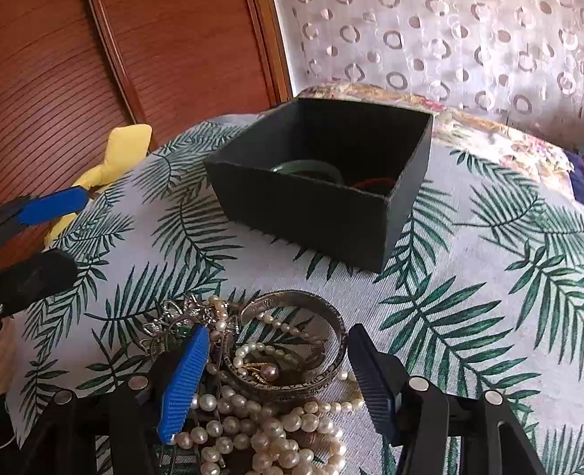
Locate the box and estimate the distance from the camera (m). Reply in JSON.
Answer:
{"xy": [324, 184], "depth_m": 0.129}

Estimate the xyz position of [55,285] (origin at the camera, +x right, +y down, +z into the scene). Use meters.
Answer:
(-0.095, 0.017, 0.078)

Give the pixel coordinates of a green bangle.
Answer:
(306,170)

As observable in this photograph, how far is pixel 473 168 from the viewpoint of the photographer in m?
0.22

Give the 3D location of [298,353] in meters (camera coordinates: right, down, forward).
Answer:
(0.004, 0.058, 0.130)

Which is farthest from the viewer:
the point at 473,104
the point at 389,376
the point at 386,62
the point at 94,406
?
the point at 386,62

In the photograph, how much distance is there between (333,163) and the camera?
0.816ft

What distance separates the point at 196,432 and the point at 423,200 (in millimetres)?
208

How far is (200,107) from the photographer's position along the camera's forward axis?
0.94m

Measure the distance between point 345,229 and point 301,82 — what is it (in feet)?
7.65

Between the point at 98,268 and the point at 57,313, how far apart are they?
6.3 centimetres

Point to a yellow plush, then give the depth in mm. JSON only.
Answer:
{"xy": [120, 157], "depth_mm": 522}

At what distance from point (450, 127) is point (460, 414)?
115.1 centimetres

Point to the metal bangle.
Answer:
(302, 348)

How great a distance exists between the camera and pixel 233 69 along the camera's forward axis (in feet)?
3.29

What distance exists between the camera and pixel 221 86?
991mm

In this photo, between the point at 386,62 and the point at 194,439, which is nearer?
the point at 194,439

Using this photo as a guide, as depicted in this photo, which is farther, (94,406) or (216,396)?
(216,396)

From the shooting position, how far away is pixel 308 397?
0.330 ft

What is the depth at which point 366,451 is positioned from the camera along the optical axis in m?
0.09

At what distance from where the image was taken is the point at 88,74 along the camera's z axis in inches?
21.70
